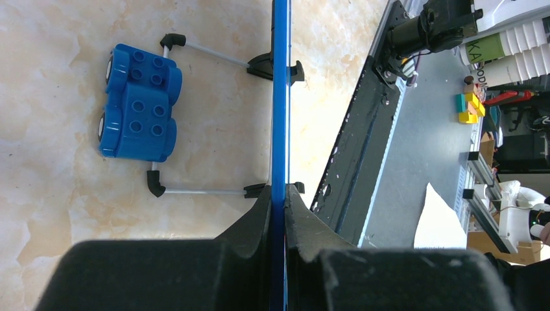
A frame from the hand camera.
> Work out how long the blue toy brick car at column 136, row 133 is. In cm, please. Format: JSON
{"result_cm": 9.2}
